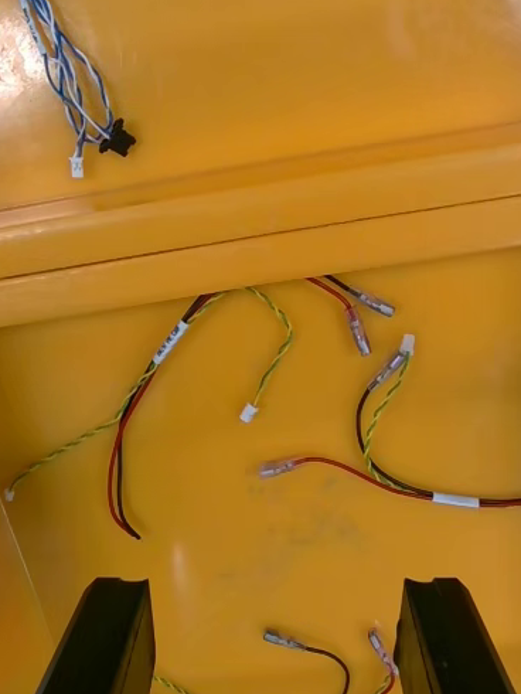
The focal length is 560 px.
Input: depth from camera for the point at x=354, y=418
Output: 25.8 centimetres
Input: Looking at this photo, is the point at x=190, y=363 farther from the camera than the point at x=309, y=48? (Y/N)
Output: Y
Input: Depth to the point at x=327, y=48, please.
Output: 20.5 centimetres
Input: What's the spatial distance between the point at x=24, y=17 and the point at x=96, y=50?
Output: 2.9 centimetres
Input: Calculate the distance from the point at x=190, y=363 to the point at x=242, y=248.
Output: 9.4 centimetres
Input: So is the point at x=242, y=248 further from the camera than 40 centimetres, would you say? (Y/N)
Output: N
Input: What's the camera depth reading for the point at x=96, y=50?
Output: 20.9 centimetres
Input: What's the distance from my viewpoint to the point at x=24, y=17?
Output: 20.7 centimetres
